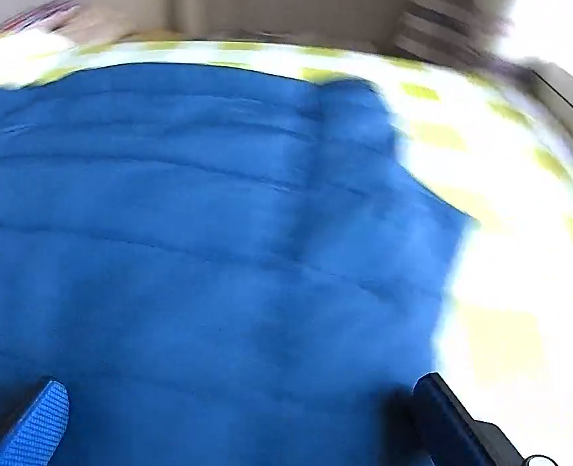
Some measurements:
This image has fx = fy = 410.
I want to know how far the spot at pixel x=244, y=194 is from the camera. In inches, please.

approx. 6.8 inches

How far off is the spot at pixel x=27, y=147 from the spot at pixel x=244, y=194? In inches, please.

approx. 5.1 inches

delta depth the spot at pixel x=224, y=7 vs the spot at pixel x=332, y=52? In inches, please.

approx. 24.8 inches

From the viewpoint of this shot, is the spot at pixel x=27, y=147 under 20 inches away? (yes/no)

yes

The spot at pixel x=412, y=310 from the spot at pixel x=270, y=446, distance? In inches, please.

approx. 2.9 inches

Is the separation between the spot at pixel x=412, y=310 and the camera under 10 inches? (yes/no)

yes

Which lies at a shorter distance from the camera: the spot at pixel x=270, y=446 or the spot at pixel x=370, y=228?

the spot at pixel x=270, y=446

